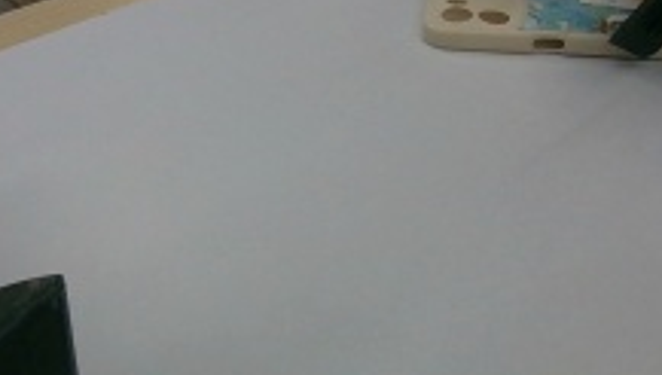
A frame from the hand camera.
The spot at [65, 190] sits 293 millimetres from the camera.
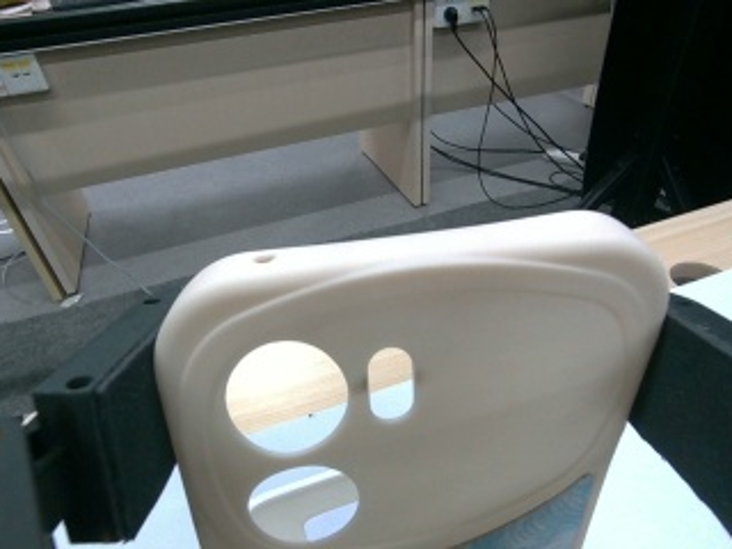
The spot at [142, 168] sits 1406 millimetres from the camera.
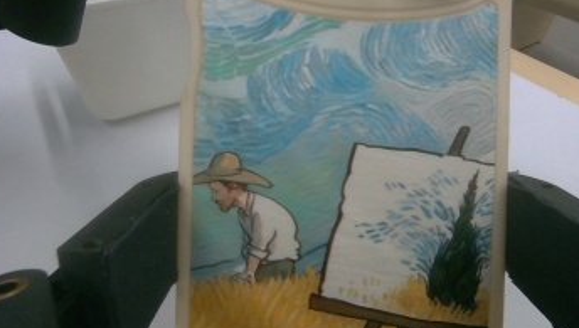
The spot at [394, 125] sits 77 millimetres from the camera.
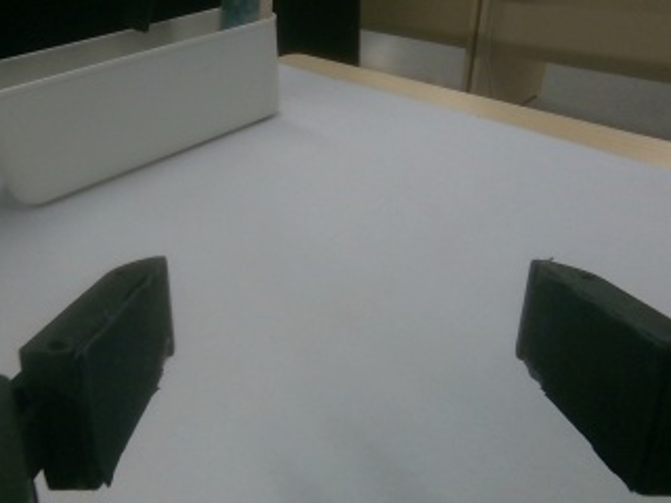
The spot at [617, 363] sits 76 millimetres from the camera.
